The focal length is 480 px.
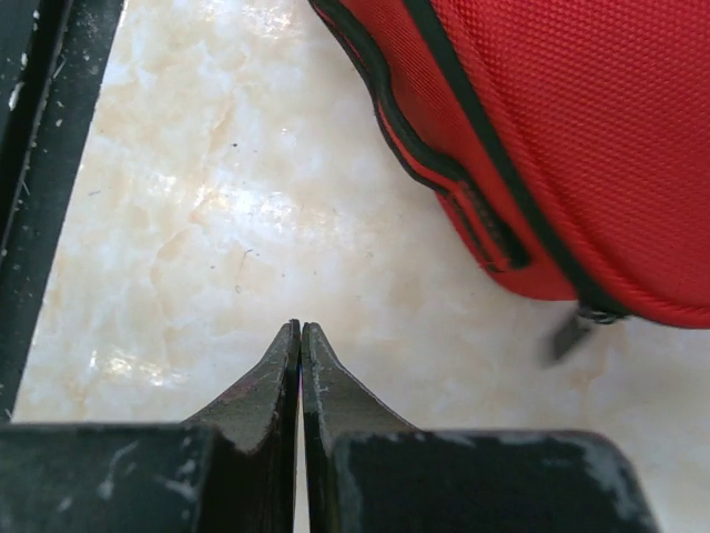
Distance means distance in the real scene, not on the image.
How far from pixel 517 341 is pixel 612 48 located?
0.439 feet

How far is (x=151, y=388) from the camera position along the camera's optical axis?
0.715 feet

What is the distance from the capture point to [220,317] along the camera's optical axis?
0.219 meters

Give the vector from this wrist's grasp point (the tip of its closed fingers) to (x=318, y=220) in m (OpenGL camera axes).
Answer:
(0.000, 0.043, -0.072)

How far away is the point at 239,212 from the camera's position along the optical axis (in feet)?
0.725

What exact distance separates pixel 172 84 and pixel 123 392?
149mm

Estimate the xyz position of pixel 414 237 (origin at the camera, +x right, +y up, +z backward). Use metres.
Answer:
(0.026, 0.013, -0.219)

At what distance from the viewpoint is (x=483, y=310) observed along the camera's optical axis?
217 mm

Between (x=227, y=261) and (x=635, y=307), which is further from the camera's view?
(x=227, y=261)

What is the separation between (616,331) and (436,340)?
0.076 meters

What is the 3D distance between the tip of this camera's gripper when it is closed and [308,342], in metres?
0.022

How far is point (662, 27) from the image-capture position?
0.362 feet

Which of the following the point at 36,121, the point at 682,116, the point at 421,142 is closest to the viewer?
the point at 682,116

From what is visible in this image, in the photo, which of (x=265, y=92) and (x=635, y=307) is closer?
(x=635, y=307)

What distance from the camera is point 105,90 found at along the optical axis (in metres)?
0.224

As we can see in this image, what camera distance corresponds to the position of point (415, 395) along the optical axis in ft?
0.707

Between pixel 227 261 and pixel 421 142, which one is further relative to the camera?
pixel 227 261

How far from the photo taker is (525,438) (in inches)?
1.40

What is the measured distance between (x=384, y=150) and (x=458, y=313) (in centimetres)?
8.1

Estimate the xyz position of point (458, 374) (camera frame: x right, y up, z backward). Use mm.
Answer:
(45, -48, -216)

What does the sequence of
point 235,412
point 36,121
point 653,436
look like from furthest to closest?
point 36,121
point 653,436
point 235,412

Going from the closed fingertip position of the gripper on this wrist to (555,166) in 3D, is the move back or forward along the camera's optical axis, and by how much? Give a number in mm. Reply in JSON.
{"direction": "back", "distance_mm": 34}

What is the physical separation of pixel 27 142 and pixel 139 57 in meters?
0.077

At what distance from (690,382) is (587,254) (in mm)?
139

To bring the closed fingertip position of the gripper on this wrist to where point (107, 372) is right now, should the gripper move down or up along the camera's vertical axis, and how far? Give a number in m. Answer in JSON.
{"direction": "down", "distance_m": 0.029}

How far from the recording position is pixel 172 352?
21.9 centimetres

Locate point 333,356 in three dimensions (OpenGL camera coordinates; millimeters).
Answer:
(-5, -22, -116)
